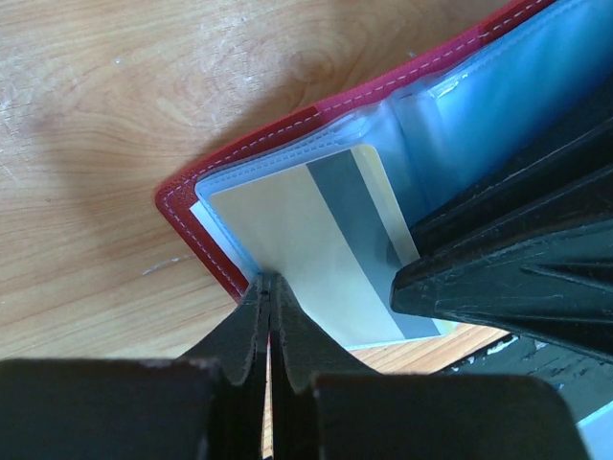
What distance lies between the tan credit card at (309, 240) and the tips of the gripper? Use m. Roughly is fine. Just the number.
0.03
